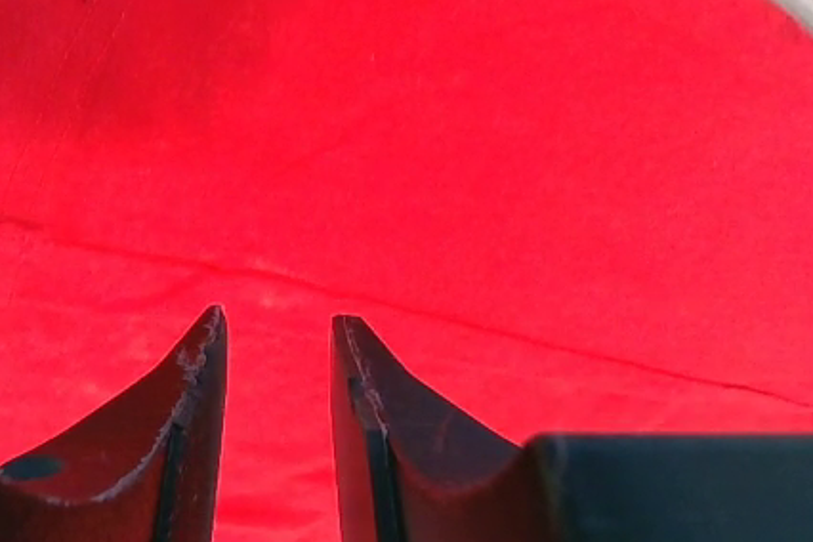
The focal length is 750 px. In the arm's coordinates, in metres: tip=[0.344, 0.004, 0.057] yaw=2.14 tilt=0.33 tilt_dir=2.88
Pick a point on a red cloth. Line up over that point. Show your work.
Red cloth: at (329, 44)
Where the gripper would land: (240, 197)
Error right in the picture ≈ 0.021 m
Error up in the picture ≈ 0.038 m
Picture right, in the arm's axes = (cos(yaw), sin(yaw)) = (cos(2.14), sin(2.14)) = (-0.539, 0.842)
Picture up, in the arm's axes = (-sin(yaw), cos(yaw)) = (-0.842, -0.539)
Move = error right × picture right + error up × picture up = 0.021 × (-0.539, 0.842) + 0.038 × (-0.842, -0.539) = (-0.043, -0.003) m
Goal = tip + move = (0.344, 0.004) + (-0.043, -0.003) = (0.301, 0.001) m
Length of the move = √((-0.043)² + (-0.003)²) = 0.043 m
Lined up before moving (within 0.02 m)? 0.043 ≥ 0.02, so no
